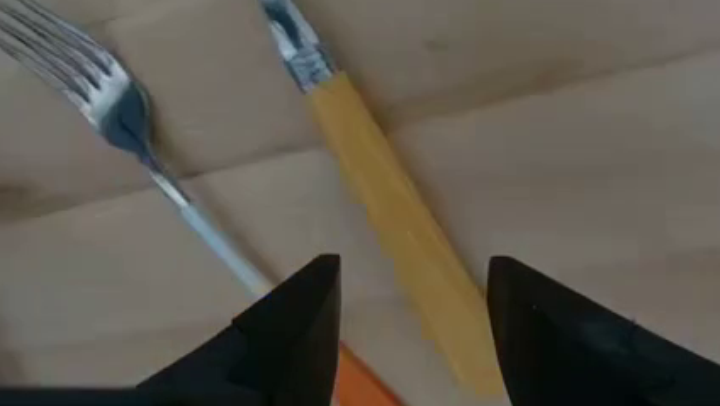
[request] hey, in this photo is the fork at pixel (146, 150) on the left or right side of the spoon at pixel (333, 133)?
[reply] Left
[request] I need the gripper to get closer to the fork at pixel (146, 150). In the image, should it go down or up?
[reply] Up
